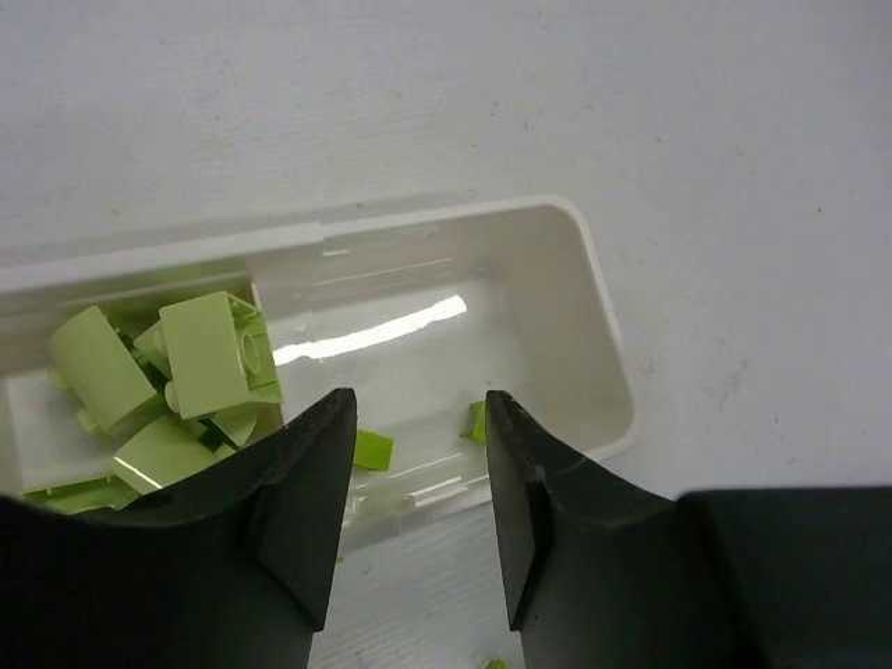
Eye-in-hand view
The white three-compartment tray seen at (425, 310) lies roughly 0.10m from the fingertips.
